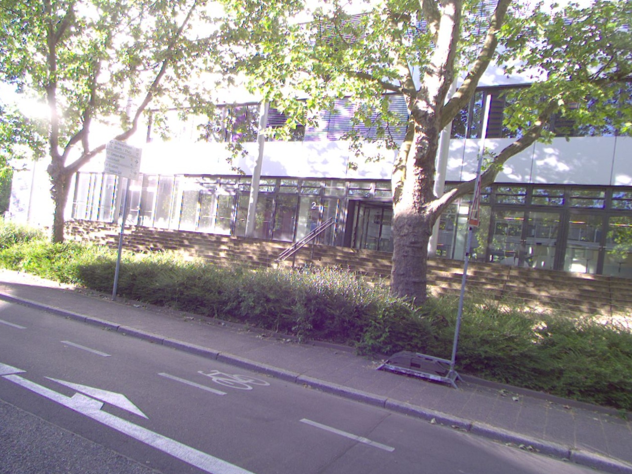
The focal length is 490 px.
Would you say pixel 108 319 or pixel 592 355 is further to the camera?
pixel 108 319

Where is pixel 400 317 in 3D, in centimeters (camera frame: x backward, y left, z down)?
(-842, -141, 131)

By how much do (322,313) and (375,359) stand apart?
139 centimetres

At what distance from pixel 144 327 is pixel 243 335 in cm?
182

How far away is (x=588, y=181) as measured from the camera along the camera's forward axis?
1892cm

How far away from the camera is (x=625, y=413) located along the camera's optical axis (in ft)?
22.4

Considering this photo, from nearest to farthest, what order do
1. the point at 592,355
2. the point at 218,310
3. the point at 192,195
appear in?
the point at 592,355
the point at 218,310
the point at 192,195

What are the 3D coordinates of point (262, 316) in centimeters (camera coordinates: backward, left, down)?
(-938, 106, 148)

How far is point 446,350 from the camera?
7.93m

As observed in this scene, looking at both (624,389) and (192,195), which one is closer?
(624,389)

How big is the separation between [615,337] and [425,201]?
3.56 m

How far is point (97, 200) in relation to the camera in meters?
31.5

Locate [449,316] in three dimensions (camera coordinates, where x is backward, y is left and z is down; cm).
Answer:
(-882, -232, 135)

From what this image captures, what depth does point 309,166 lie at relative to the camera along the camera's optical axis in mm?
23751

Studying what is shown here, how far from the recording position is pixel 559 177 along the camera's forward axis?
1932 centimetres

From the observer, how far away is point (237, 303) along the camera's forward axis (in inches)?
375

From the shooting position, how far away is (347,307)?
341 inches

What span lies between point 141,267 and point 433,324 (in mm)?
6948

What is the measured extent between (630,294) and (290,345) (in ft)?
33.7

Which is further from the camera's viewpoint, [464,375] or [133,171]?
[133,171]

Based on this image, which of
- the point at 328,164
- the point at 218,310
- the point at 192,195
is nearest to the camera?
the point at 218,310

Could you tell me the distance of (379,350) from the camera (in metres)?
8.30

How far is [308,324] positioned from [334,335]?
1.79 feet
